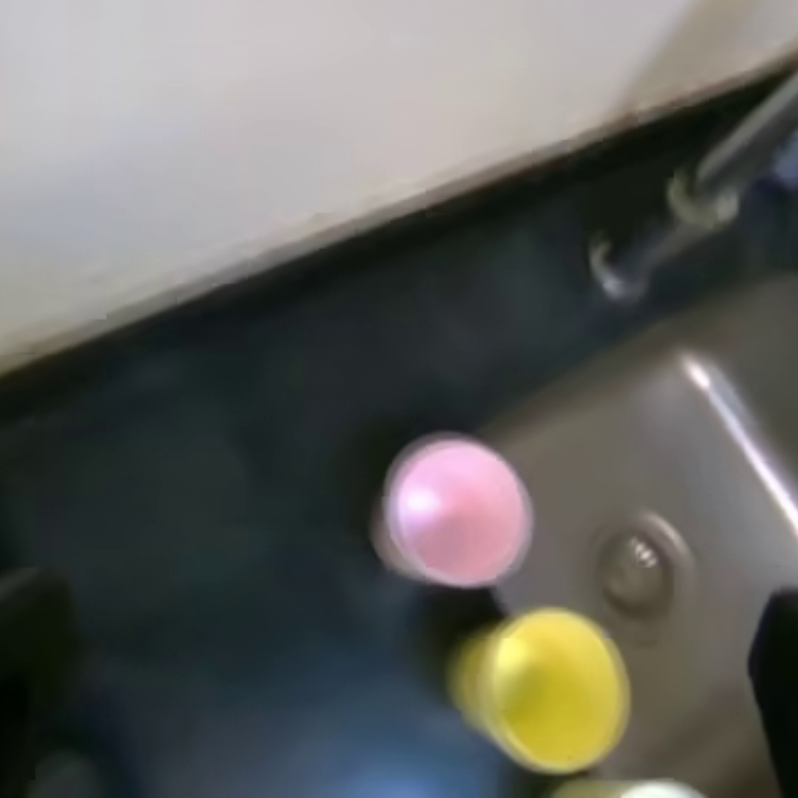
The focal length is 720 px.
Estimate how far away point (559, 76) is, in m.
0.452
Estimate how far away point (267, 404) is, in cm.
45.1
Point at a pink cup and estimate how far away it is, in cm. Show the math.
Position in the image: (455, 510)
Opposite edges: (439, 585), (475, 440)
Size in the image = √((475 − 439)² + (585 − 440)²) = 149 px
Real size ≈ 8.0 cm
Distance = focal length × real size / size in the image = 720 × 8.0 / 149 = 38.7 cm
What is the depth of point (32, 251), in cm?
32.8
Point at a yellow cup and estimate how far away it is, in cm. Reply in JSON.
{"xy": [544, 681], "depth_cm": 39.0}
